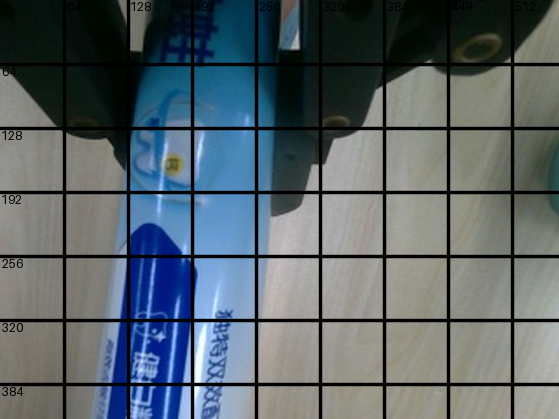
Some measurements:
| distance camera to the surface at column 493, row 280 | 18.1cm. |
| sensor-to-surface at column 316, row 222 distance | 16.7cm. |
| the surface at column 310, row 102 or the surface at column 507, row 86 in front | The surface at column 310, row 102. |
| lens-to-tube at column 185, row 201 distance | 5.3cm. |
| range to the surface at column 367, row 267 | 17.3cm. |
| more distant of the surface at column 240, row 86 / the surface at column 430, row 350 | The surface at column 430, row 350. |
